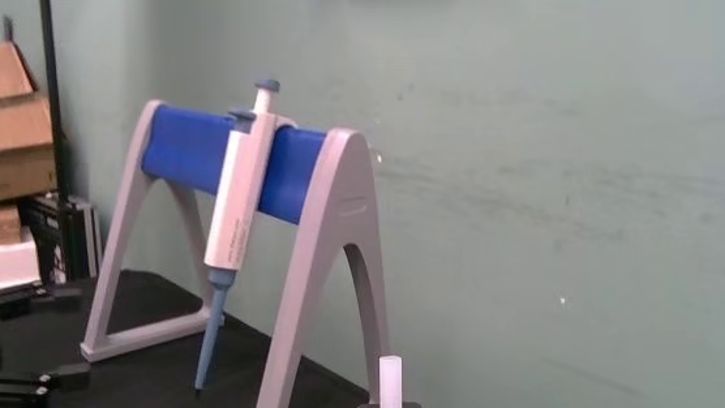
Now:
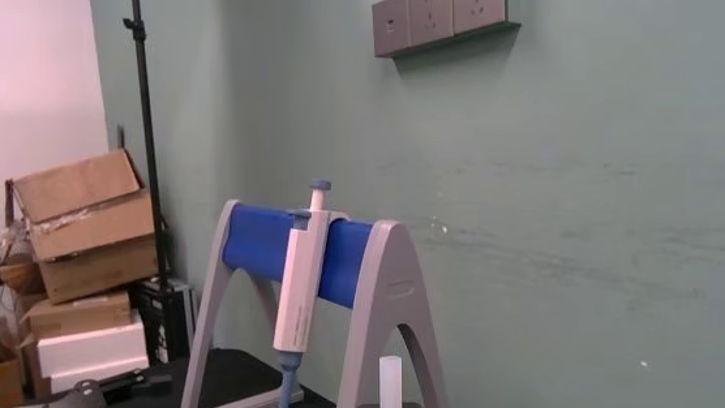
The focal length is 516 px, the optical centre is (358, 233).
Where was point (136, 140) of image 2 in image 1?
[28, 33]
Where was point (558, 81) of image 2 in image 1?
[514, 10]
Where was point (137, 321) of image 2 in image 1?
[28, 240]
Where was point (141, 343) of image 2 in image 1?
[33, 264]
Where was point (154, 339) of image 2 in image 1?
[48, 260]
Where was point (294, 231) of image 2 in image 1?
[235, 134]
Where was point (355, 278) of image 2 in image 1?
[303, 190]
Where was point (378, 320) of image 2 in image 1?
[327, 237]
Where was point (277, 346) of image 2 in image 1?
[208, 261]
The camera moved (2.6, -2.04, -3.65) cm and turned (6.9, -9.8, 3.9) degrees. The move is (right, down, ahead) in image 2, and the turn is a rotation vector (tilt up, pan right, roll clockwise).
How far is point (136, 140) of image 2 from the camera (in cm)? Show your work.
In image 1: (28, 33)
Lens distortion: small
Without the rotation = (28, 33) rotated by (-6.9, 9.8, -3.9) degrees = (141, 133)
Shift in y = 133 - 140 = -7 px, too small to triangulate
Depth ~ 201.6 cm
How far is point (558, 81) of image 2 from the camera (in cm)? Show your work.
In image 1: (514, 10)
Lens distortion: small
Without the rotation = (514, 10) rotated by (-6.9, 9.8, -3.9) degrees = (592, 55)
Shift in x = 592 - 558 = 34 px
Pixels from centre = 592 - 358 = 234 px
Depth = (focal length * move right - pixels from centre * move ahead) / shift = (516 * 2.6 - 234 * (-3.65)) / 34 = (1341.6 - (-854.1)) / 34 = 2195.7 / 34 = 64.6 cm
